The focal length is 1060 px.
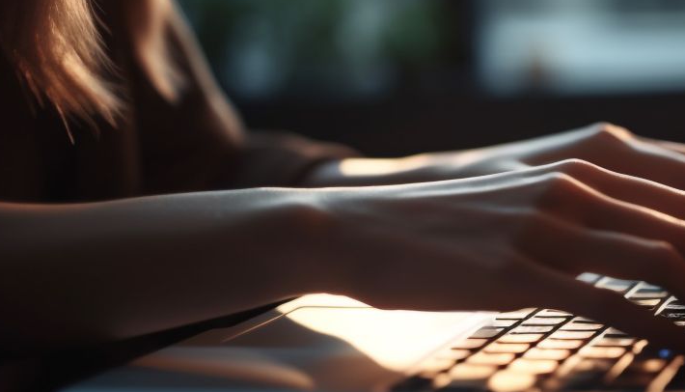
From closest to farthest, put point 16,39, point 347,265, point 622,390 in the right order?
point 622,390 < point 347,265 < point 16,39

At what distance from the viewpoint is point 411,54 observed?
2.08 m

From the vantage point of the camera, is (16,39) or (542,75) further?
(542,75)

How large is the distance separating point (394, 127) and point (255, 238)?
4.99 feet

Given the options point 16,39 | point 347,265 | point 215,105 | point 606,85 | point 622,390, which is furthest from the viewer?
point 606,85

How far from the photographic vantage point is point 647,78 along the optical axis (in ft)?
6.40

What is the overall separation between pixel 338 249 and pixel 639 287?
0.25 m

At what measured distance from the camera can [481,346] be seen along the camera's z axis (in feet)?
1.72

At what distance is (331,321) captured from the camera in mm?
612

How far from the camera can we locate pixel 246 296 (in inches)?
20.9

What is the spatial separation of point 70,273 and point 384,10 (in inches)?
66.8

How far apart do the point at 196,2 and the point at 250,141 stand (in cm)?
121

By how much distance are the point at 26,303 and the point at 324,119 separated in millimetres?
1595

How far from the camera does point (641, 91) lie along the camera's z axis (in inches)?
72.8

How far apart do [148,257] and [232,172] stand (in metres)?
0.53

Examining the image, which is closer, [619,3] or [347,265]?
[347,265]

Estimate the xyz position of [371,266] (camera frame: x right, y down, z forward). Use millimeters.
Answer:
(15, 34, 516)

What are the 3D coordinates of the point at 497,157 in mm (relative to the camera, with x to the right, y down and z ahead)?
(124, -30, 844)

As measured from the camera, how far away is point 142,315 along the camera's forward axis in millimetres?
531

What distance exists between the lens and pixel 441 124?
6.57ft

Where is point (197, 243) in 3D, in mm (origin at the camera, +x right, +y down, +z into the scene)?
(-69, 23, 532)

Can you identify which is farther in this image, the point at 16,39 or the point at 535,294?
the point at 16,39

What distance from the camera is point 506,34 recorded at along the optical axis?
2.15 m
